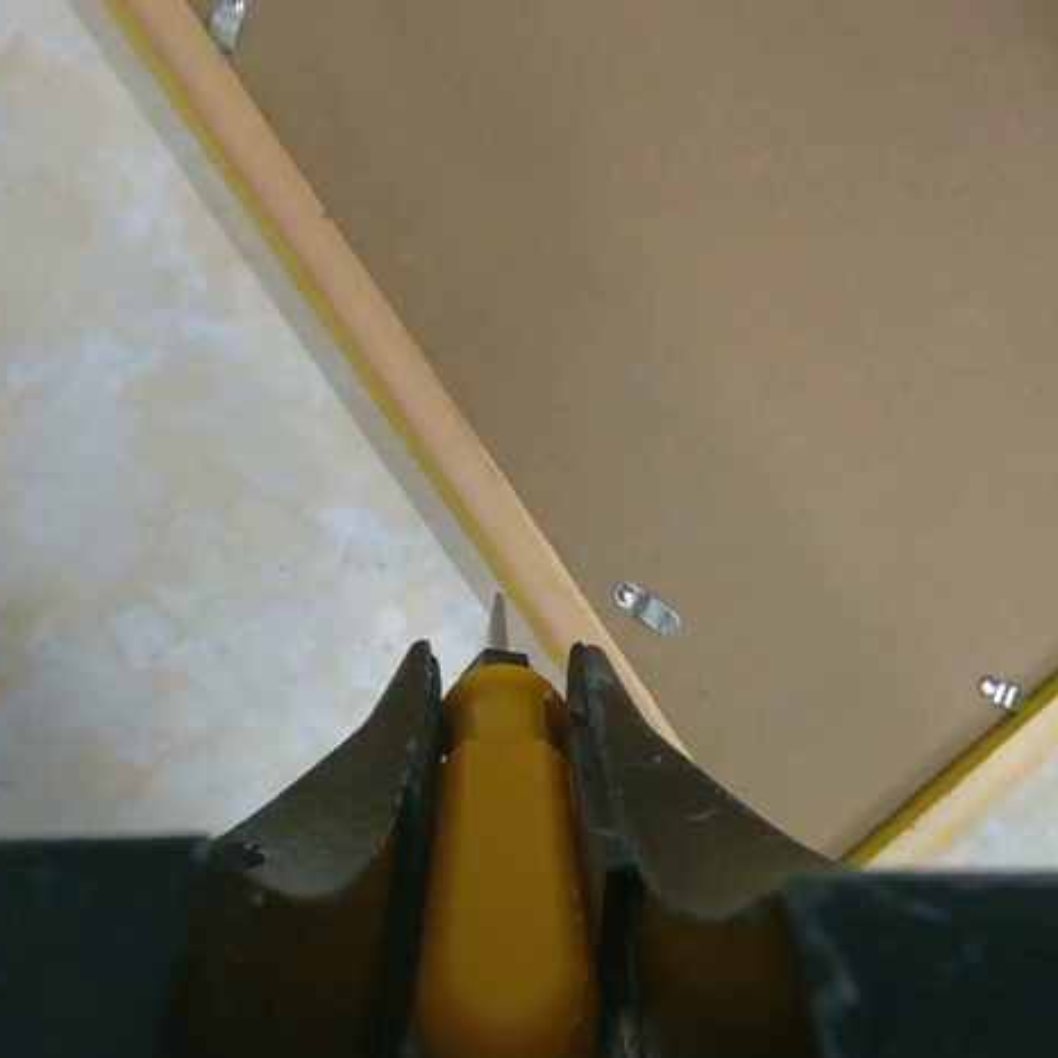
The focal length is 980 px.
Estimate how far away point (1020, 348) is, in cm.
33.5
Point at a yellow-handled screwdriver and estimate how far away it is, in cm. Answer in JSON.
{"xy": [507, 863], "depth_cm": 9.4}
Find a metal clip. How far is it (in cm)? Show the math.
Position in the image: (645, 607)
Edges: (614, 588), (677, 629)
Size in pixels = √((677 - 614)² + (629 - 588)²) = 75 px
Actual size ≈ 2.4 cm
Depth = focal length × actual size / size in pixels = 980 × 2.4 / 75 = 31.4 cm
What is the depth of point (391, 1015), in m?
0.081
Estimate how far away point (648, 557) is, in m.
0.304
